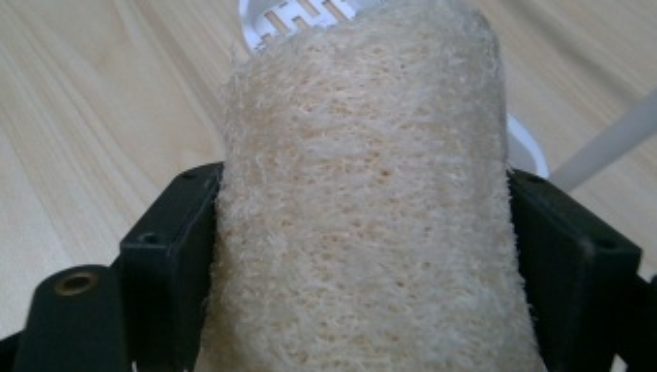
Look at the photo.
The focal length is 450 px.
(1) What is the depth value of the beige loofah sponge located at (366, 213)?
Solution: Approx. 0.069 m
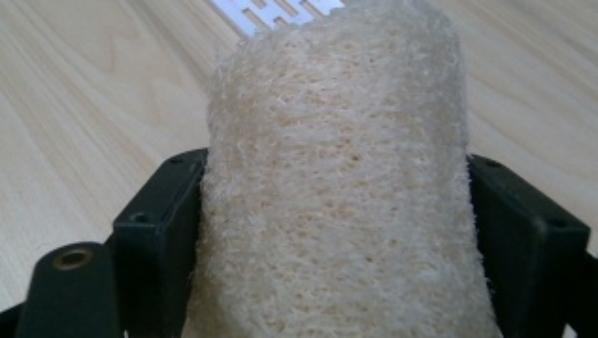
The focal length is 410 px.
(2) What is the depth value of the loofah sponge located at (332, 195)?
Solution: Approx. 0.069 m
